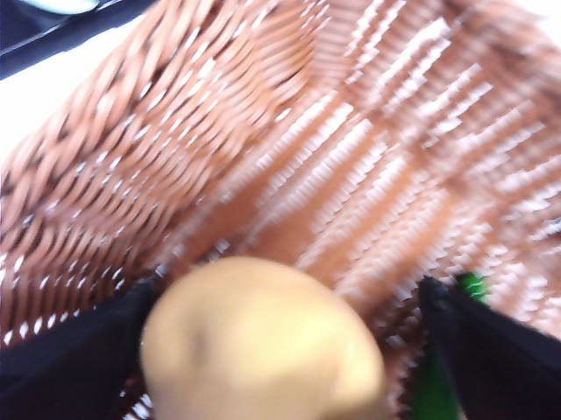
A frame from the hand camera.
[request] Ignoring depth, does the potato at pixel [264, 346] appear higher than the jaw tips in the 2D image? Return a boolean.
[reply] False
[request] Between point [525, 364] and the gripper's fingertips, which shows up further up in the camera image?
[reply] The gripper's fingertips
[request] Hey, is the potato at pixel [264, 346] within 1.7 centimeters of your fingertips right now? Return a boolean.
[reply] False
